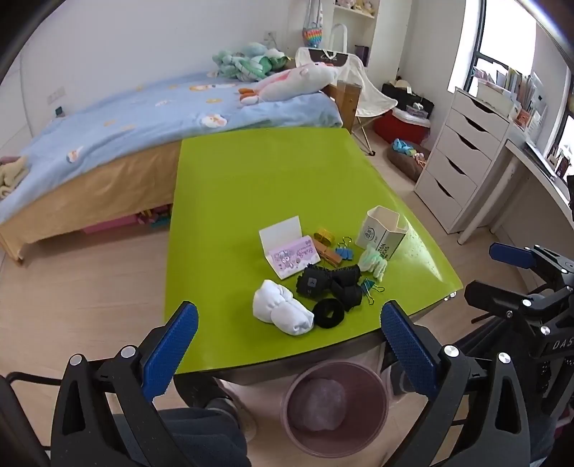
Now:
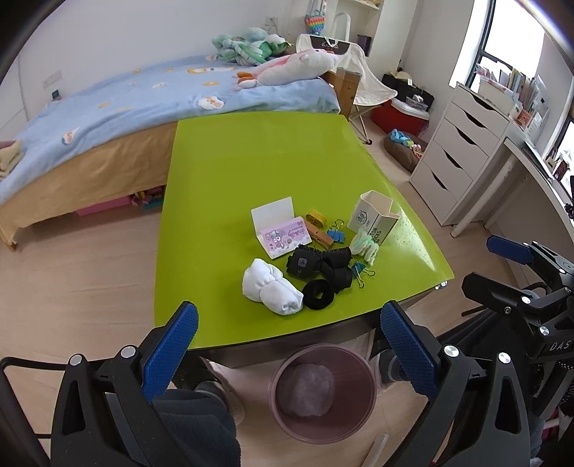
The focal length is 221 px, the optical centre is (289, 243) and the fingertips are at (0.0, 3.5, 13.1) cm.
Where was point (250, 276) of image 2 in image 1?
[260, 297]
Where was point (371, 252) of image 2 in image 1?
[380, 268]
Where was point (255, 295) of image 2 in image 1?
[266, 316]
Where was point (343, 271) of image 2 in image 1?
[353, 289]
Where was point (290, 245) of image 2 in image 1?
[298, 265]
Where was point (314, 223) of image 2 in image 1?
[321, 241]
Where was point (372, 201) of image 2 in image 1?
[379, 217]
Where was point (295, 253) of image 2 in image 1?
[305, 273]
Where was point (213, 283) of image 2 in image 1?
[223, 304]
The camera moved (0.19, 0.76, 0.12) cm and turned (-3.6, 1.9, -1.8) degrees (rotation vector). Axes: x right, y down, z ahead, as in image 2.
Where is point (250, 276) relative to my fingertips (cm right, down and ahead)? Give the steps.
Same point in image 1: (260, 297)
Lens distortion: small
Corrected for the turn = (260, 297) rotated by (3.6, -1.9, 1.8) degrees = (251, 282)
Disparity in y = 282 − 276 = 6 px, too small to triangulate
Depth ≈ 23.9 cm
Right of the camera ≈ -4.4 cm
Down from the camera ≈ 3.6 cm
Offset = (right, down, depth) − fingertips = (-4.4, 3.6, 23.9) − (0.0, 3.5, 13.1) = (-4.4, 0.1, 10.8) cm
If I closed now, would that point be between the fingertips? no
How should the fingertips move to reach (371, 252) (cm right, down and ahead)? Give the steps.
Same point in image 1: (380, 268)
Lens distortion: small
Corrected for the turn = (380, 268) rotated by (3.6, -1.9, 1.8) degrees = (370, 256)
Disparity in y = 256 − 252 = 4 px, too small to triangulate
Depth ≈ 28.6 cm
Right of the camera ≈ 11.1 cm
Down from the camera ≈ 1.3 cm
Offset = (right, down, depth) − fingertips = (11.1, 1.3, 28.6) − (0.0, 3.5, 13.1) = (11.1, -2.2, 15.5) cm
If I closed now, would that point be between the fingertips? no
